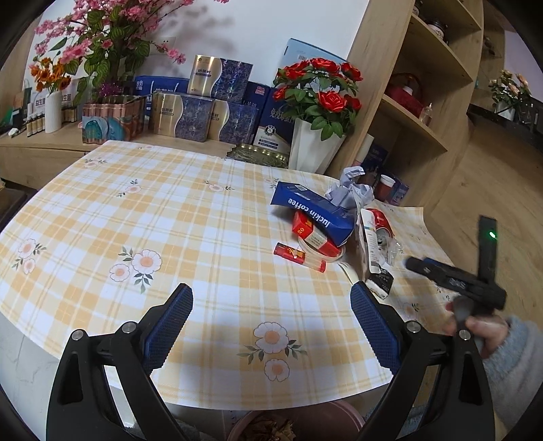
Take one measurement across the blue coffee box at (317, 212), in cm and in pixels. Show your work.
Physical size ≈ 14.6 cm
Endpoints: (276, 187), (350, 233)
Size in the image = √((350 − 276)² + (233 − 187)²) = 87 px
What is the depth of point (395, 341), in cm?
6.1
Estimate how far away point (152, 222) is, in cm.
27.9
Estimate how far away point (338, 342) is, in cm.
21.9
